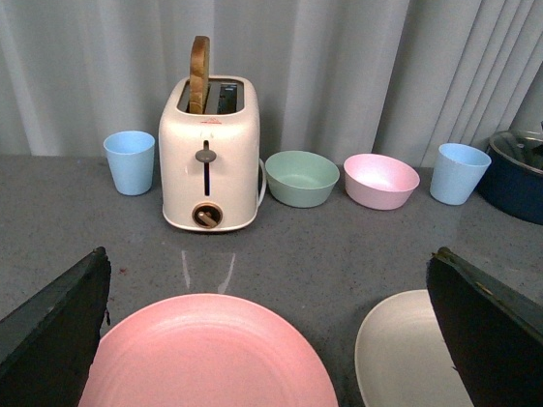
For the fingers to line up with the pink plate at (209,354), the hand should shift 3.2cm to the left.
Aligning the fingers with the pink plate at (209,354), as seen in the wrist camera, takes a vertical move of 27.4cm down.
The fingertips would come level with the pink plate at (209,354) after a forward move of 17.0cm.
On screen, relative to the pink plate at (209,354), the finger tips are higher.
